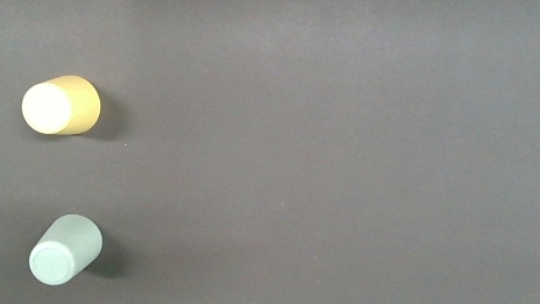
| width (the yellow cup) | 7 cm. |
